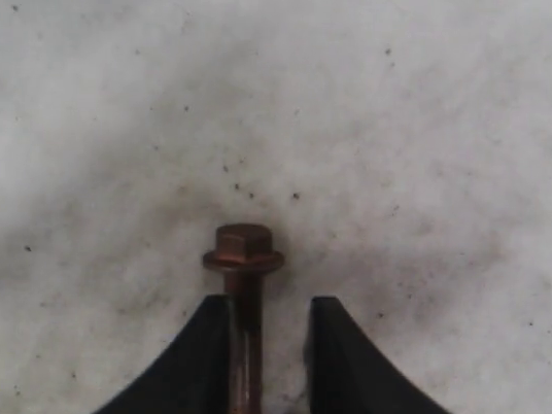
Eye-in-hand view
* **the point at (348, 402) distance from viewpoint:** 7.9 centimetres.
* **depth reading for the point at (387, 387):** 7.9 centimetres.
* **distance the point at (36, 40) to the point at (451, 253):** 12.6 centimetres.
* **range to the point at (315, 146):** 13.9 centimetres.
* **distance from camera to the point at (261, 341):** 13.2 centimetres.
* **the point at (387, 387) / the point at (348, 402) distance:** 0.6 centimetres.
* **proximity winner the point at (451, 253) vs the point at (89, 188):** The point at (89, 188).
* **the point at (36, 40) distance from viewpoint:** 11.8 centimetres.
